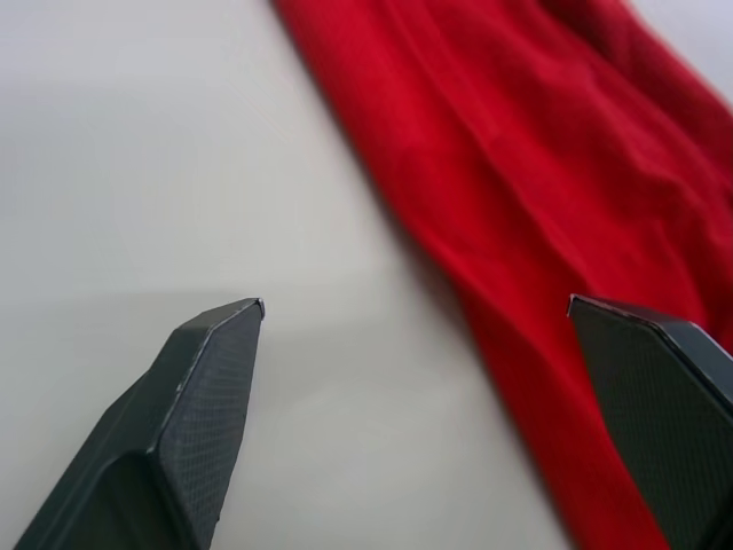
### Depth of the surface at 357,287 from the viewer, in cm? Tell me briefly.
Looks like 12.8 centimeters.

### Which lies at the greater depth: the surface at 218,368 or the surface at 391,49? Tell me briefly.
The surface at 391,49.

### what depth is the surface at 640,133 at
Answer in cm. Tell me briefly.
About 18.0 centimeters.

### i need the depth for the surface at 542,86
Answer in cm. Tell me briefly.
The camera is 17.2 centimeters from the surface at 542,86.

